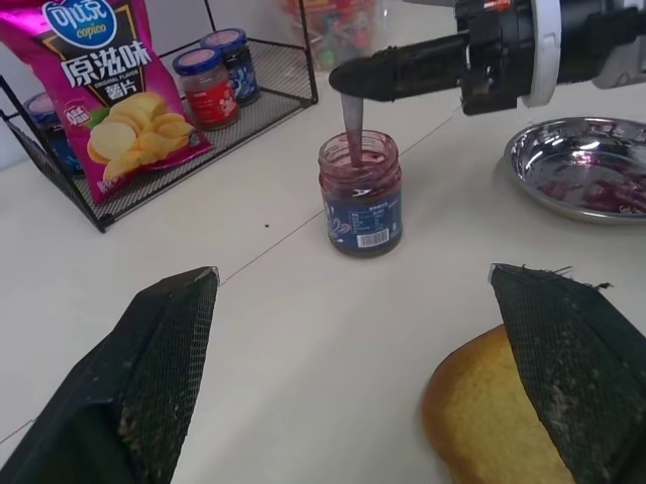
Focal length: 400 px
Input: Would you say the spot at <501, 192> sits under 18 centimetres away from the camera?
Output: nope
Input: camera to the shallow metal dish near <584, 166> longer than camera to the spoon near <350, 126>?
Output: yep
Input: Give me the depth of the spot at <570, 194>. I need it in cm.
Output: 31.7 centimetres
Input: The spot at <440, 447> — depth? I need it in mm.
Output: 188 millimetres
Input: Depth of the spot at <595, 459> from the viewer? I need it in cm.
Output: 6.5 centimetres
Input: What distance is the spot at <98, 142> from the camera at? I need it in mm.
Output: 371 millimetres
